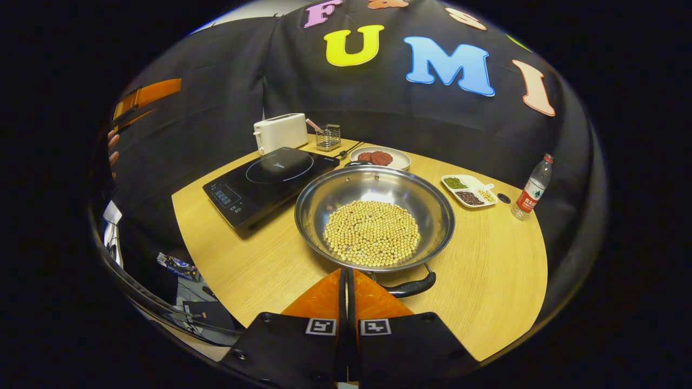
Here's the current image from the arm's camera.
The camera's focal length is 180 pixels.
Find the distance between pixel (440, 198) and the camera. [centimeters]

29.5

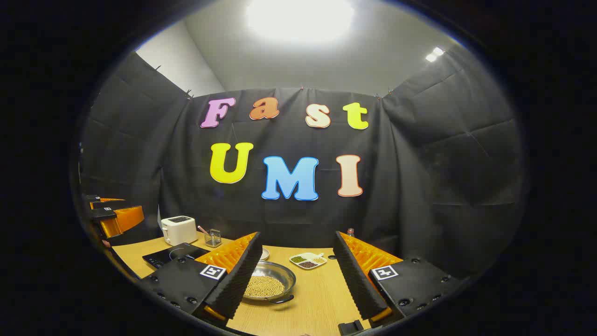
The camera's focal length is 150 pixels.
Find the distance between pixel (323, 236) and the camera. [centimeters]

86.8

